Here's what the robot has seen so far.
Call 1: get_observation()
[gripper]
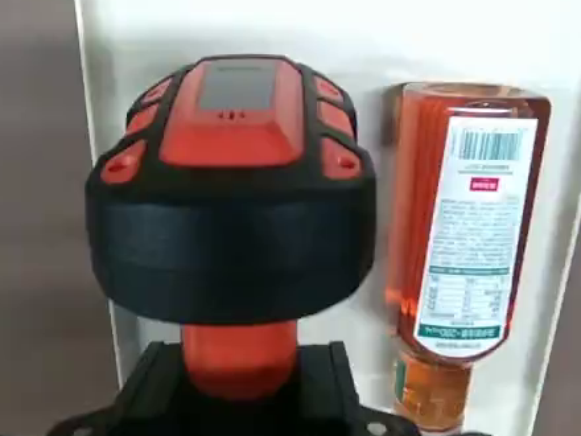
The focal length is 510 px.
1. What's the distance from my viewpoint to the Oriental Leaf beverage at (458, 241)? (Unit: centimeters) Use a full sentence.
Looking through the camera, the Oriental Leaf beverage at (458, 241) is about 22.6 cm away.
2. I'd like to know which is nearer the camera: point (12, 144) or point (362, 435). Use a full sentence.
Looking at point (12, 144) and point (362, 435), the camera sits closer to point (362, 435).
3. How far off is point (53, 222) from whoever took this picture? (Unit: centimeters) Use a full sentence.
Point (53, 222) sits 29.2 cm from the camera.
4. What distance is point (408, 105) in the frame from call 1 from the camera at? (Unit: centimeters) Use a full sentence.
The distance between the lens and point (408, 105) in the frame from call 1 is 23.9 cm.
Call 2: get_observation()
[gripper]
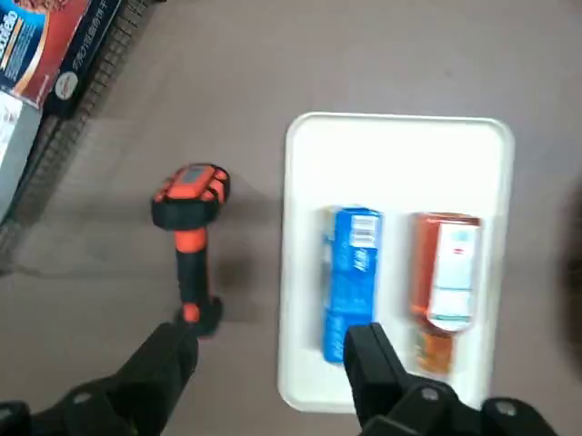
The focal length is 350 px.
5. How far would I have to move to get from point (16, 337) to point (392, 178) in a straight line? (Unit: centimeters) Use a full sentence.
Measured point to point, point (16, 337) and point (392, 178) are 52.6 cm apart.
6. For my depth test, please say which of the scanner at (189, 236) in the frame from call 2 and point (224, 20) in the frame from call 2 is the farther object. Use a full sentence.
Depth comparison of the scanner at (189, 236) in the frame from call 2 and point (224, 20) in the frame from call 2: the farther is point (224, 20) in the frame from call 2.
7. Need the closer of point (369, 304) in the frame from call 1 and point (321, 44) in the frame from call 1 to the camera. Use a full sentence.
Out of point (369, 304) in the frame from call 1 and point (321, 44) in the frame from call 1, closest to the camera is point (321, 44) in the frame from call 1.
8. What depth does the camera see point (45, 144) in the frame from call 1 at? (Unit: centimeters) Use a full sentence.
In camera coordinates, point (45, 144) in the frame from call 1 has a depth of 27.6 cm.
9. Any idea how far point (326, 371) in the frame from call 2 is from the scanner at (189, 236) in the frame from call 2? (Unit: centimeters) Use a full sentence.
The estimated distance from the scanner at (189, 236) in the frame from call 2 to point (326, 371) in the frame from call 2 is 25.2 cm.
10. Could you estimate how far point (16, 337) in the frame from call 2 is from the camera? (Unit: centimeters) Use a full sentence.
The camera is separated from point (16, 337) in the frame from call 2 by 45.9 cm.
